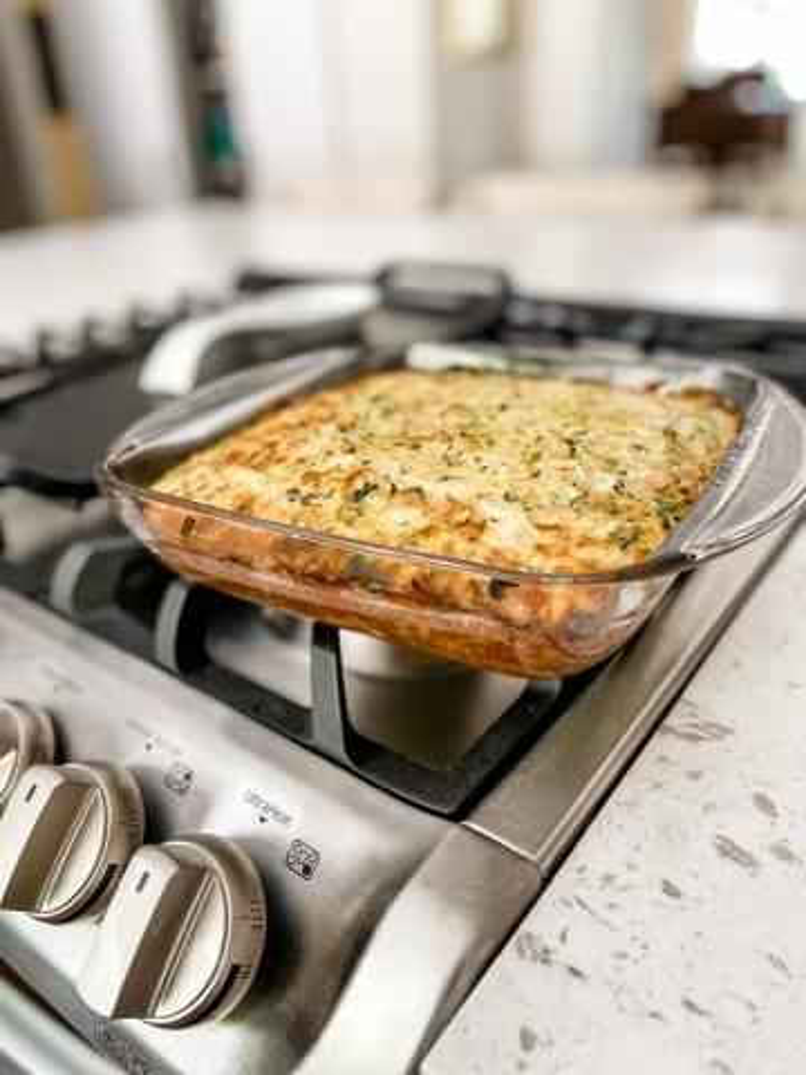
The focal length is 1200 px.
Q: How distant is the surface at x=480, y=834 from the stove knob at pixel x=177, y=935?
A. 4.6 inches
B. 2.3 inches
C. 3.2 inches
A: C
Q: I'd like the distance from the camera to the stove knob at pixel x=177, y=935.
A. 56.6 inches
B. 12.1 inches
C. 5.6 inches
D. 26.2 inches
A: B
Q: The surface at x=334, y=572 is how far from the camera?
A. 4.1 inches
B. 2.3 inches
C. 12.9 inches
D. 7.2 inches
A: C
Q: Depth estimate for the surface at x=480, y=834, please.
A. 26.7 inches
B. 12.5 inches
C. 18.3 inches
A: B
Q: Would you say the surface at x=260, y=646 sits under 30 inches away from the camera?
A. No
B. Yes
A: B
Q: How far is the surface at x=439, y=587 from where the picture was taken?
A. 12.3 inches
B. 6.2 inches
C. 3.1 inches
D. 24.7 inches
A: A
